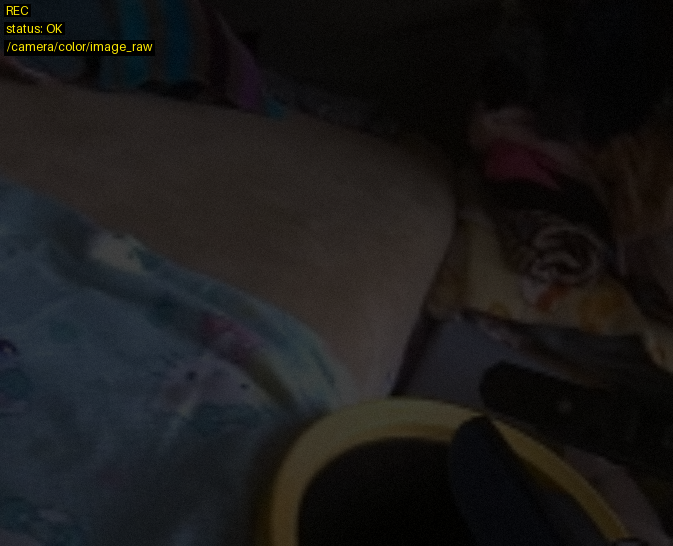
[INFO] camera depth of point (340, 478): 35.6 centimeters
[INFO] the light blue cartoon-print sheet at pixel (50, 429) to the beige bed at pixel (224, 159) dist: 64.0 centimeters
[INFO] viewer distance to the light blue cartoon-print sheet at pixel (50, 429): 30.4 centimeters
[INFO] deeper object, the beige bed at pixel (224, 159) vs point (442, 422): the beige bed at pixel (224, 159)
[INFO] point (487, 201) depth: 118.5 centimeters
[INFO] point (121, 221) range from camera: 59.5 centimeters
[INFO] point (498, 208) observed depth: 113.9 centimeters
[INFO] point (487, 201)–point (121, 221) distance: 80.3 centimeters
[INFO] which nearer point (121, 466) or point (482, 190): point (121, 466)
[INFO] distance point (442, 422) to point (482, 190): 92.8 centimeters
